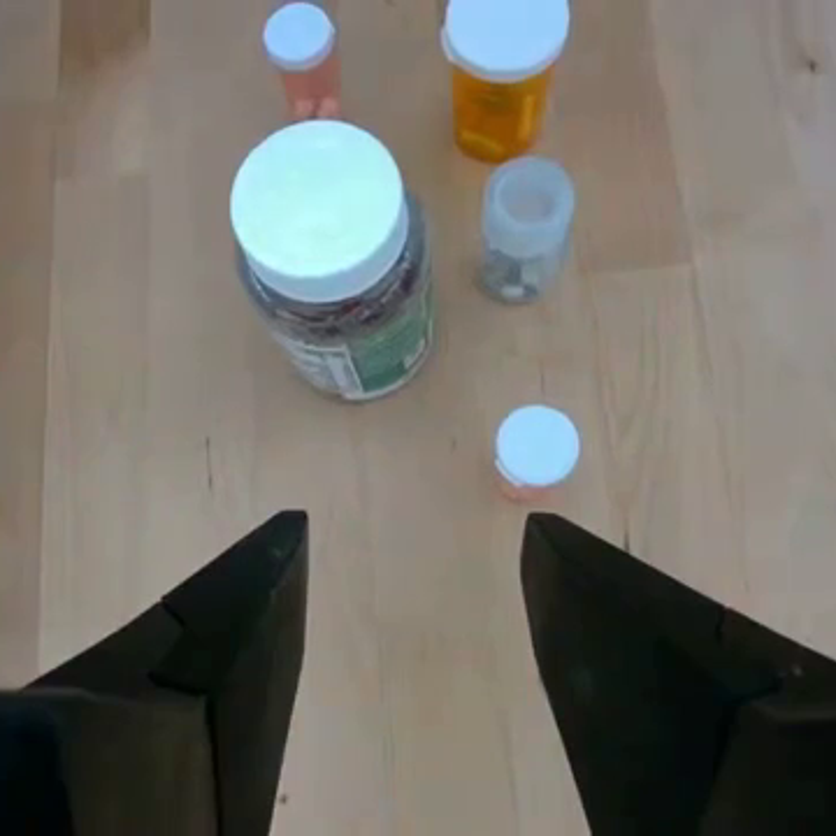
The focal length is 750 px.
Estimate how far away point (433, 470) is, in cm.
30.6
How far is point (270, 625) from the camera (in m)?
0.081
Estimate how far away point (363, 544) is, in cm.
30.2
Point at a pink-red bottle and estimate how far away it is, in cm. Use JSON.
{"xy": [303, 35], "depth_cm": 28.5}
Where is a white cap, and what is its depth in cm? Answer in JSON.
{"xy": [319, 210], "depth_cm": 21.0}
